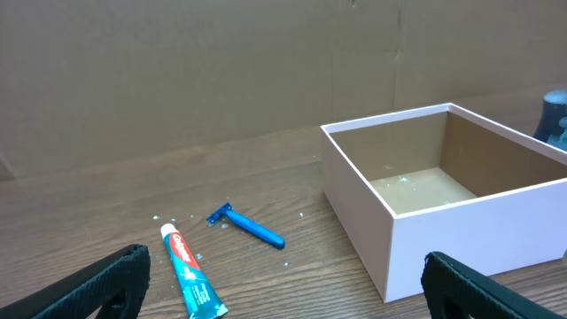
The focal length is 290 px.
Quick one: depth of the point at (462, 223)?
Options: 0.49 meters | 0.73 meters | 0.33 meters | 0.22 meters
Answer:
0.22 meters
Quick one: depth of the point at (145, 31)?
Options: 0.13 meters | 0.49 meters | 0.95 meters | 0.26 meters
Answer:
0.49 meters
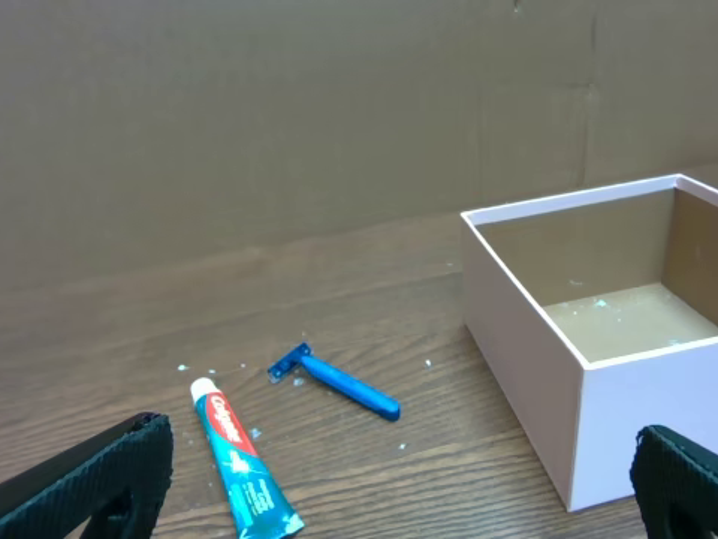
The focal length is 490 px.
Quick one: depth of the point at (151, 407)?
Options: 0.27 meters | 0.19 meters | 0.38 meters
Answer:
0.38 meters
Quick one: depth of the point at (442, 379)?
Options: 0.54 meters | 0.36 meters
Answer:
0.36 meters
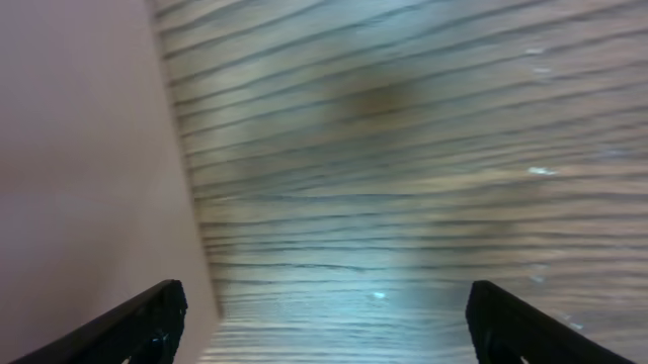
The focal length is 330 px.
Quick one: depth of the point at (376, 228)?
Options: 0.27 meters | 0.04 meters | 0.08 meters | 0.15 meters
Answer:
0.15 meters
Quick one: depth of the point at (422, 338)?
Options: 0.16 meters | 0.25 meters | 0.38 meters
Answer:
0.16 meters
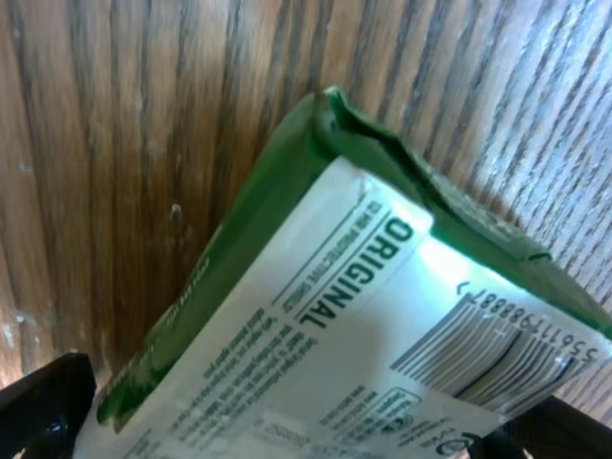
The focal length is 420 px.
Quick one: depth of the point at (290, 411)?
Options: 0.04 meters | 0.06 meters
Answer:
0.06 meters
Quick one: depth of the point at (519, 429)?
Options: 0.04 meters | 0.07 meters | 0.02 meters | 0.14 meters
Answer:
0.07 meters
